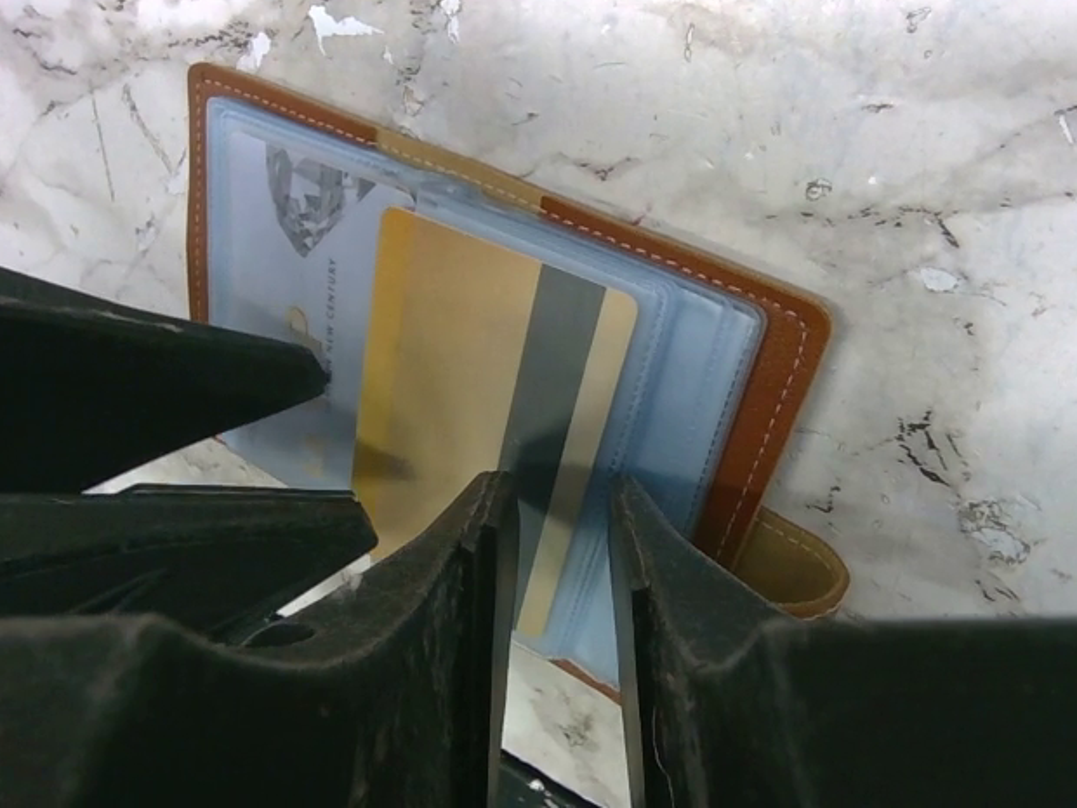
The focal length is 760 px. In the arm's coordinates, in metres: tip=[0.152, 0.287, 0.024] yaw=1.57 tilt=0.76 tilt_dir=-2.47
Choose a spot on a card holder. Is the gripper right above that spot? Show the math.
Card holder: at (728, 337)
Spot straight below the gripper: (573, 482)
Offset right in the image ≈ 0.030 m
Offset up in the image ≈ 0.033 m
Image right, in the arm's axes = (cos(yaw), sin(yaw)) = (cos(1.57), sin(1.57)) = (0.001, 1.000)
Image up, in the arm's axes = (-sin(yaw), cos(yaw)) = (-1.000, 0.001)
Move = offset right * image right + offset up * image up = 0.030 * (0.001, 1.000) + 0.033 * (-1.000, 0.001) = (-0.033, 0.030) m
Goal = tip + move = (0.152, 0.287) + (-0.033, 0.030) = (0.119, 0.317) m
Distance to move = sqrt((-0.033)^2 + 0.030^2) = 0.045 m
Lined up (within 0.02 m)? 0.045 >= 0.02, so no
